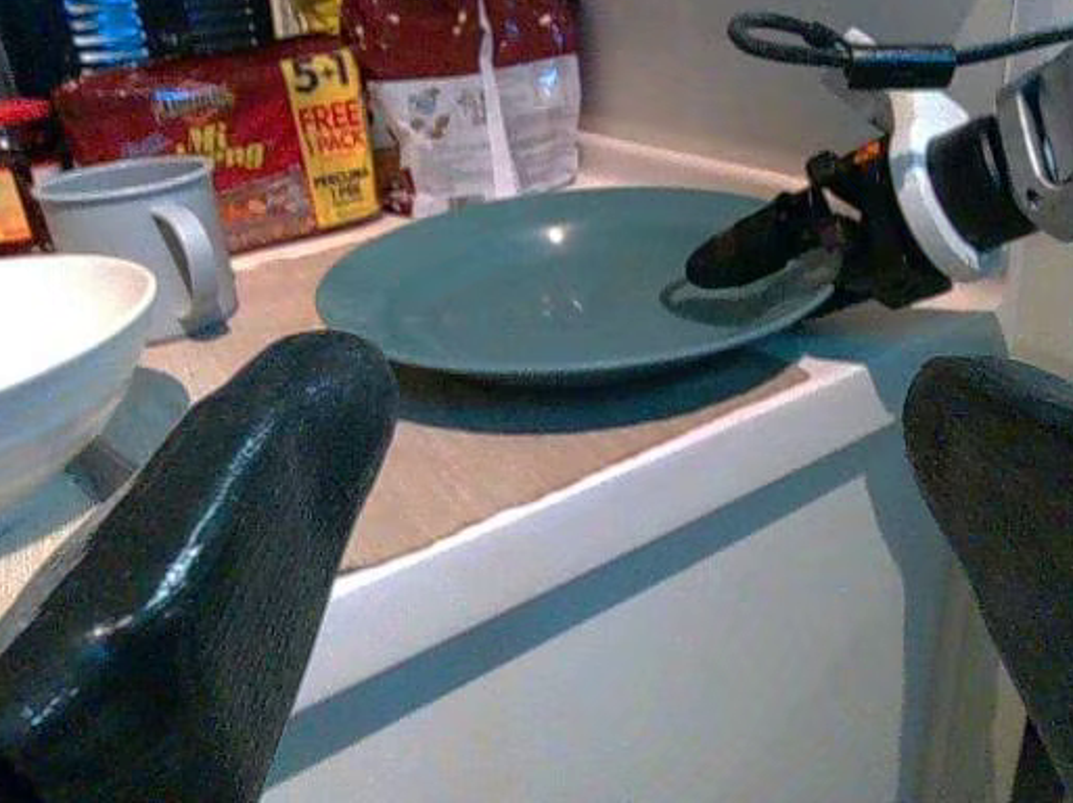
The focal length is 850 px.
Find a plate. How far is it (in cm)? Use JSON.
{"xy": [526, 291], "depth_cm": 43.2}
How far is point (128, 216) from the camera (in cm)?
39.1
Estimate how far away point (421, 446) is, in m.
0.319
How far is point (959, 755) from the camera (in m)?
0.545
